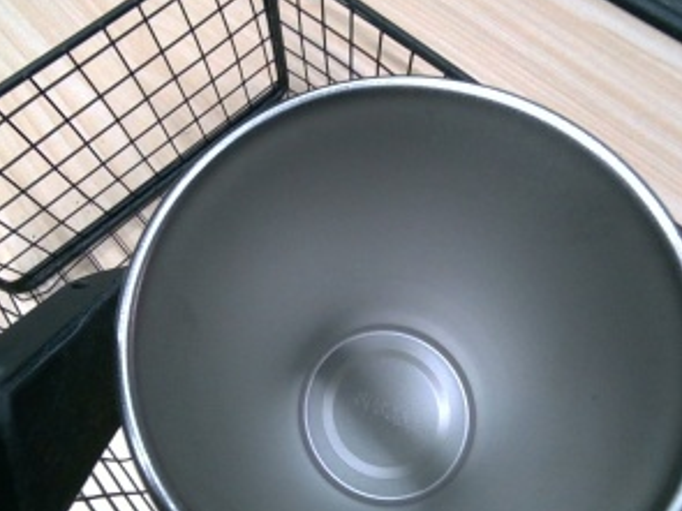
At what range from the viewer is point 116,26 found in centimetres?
25.0

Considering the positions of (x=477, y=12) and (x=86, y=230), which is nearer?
(x=86, y=230)

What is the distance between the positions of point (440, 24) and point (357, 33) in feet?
0.134

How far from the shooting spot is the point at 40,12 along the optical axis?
256mm

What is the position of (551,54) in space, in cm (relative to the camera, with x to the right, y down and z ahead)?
(9.8, -9.4, 23.7)

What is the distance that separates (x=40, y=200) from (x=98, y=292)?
17.5 cm

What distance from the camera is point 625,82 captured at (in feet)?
0.757

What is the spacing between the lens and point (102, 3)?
0.843 feet

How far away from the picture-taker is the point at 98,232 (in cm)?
20.1

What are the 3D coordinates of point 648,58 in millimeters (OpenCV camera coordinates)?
(142, -91, 236)

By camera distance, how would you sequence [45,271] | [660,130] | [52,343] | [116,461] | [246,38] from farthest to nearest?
[246,38]
[660,130]
[45,271]
[116,461]
[52,343]

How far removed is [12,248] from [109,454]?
0.097 m

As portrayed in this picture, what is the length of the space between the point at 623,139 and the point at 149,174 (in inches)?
8.08

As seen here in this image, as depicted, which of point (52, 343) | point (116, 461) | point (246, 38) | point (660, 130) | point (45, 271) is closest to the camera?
point (52, 343)

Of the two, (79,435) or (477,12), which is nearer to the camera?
(79,435)

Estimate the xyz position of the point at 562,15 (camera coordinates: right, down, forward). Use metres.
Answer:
(0.108, -0.118, 0.247)

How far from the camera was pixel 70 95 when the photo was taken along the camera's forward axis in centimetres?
23.3

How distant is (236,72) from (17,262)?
0.419ft

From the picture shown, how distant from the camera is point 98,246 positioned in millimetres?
201

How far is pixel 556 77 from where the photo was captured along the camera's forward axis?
0.232m

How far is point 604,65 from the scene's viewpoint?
23.4cm

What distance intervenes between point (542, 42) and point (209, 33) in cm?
16.2

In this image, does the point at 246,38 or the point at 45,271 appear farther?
the point at 246,38
